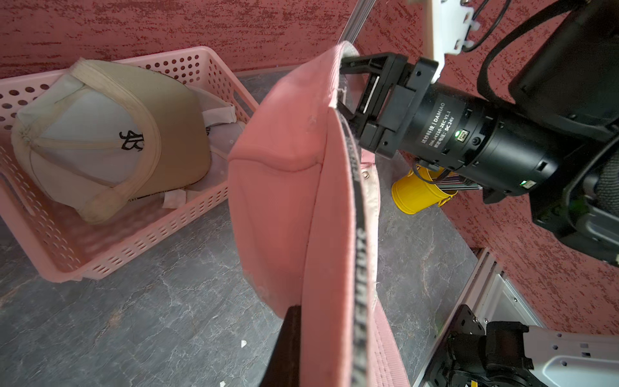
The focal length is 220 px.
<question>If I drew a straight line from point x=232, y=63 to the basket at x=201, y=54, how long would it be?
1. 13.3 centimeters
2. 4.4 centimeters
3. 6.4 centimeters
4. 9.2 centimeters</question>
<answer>1. 13.3 centimeters</answer>
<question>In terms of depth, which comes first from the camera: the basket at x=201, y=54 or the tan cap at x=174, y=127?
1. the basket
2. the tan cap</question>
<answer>2. the tan cap</answer>
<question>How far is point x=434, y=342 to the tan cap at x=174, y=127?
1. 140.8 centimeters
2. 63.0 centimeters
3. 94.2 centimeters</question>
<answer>2. 63.0 centimeters</answer>
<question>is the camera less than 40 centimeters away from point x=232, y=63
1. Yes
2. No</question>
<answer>2. No</answer>
